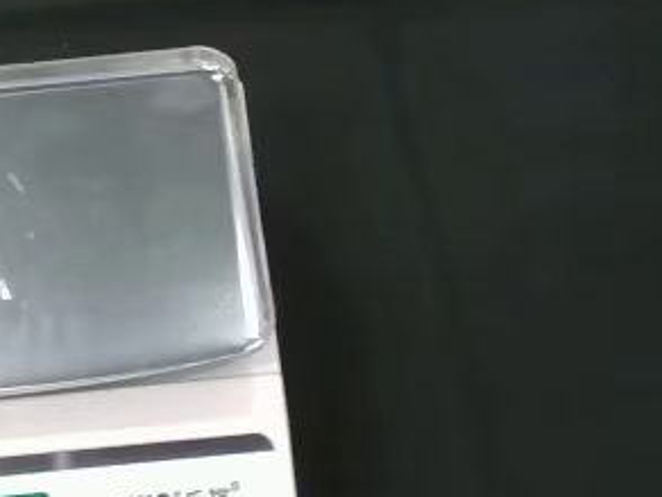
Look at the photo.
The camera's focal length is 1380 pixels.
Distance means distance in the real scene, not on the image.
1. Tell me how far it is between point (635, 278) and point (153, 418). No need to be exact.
23cm
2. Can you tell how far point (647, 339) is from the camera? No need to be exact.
57cm
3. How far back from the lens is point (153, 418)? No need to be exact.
47cm
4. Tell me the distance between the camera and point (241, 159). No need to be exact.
53cm
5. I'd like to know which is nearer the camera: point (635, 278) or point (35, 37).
Point (635, 278)
